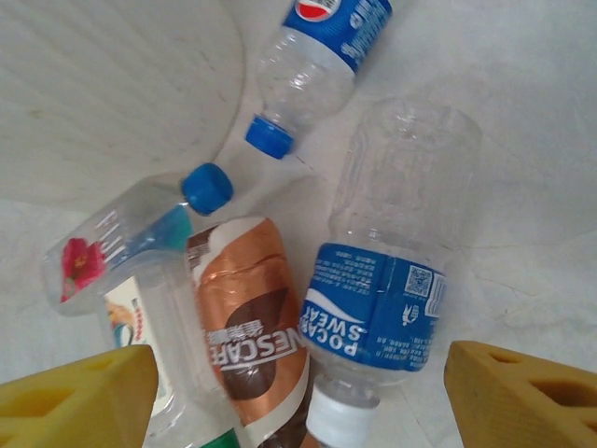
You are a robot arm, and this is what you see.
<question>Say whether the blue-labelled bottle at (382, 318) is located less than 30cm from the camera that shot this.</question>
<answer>Yep.</answer>
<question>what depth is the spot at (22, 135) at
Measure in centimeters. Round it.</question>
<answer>18cm.</answer>
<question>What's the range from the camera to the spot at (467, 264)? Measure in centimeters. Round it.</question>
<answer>20cm.</answer>
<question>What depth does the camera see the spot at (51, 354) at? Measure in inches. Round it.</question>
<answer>13in.</answer>
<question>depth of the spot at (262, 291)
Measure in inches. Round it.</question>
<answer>8in.</answer>
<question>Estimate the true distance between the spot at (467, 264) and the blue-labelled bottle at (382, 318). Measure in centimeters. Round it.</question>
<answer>7cm.</answer>
